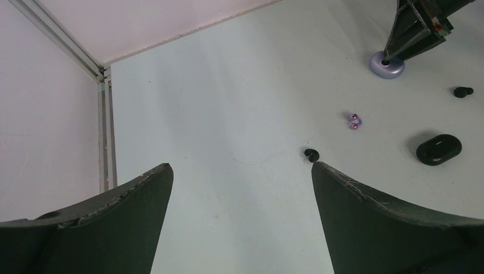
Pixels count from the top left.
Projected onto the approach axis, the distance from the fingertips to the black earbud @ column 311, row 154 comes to 0.17 metres.
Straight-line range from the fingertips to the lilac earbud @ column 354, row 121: 0.36 metres.
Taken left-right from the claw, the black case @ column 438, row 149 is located 0.30 metres to the right.
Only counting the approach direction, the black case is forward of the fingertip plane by 0.15 metres.
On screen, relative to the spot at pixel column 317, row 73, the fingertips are lower.
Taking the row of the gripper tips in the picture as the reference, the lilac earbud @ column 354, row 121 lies above it.
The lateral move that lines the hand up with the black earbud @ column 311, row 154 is 0.12 metres to the right.
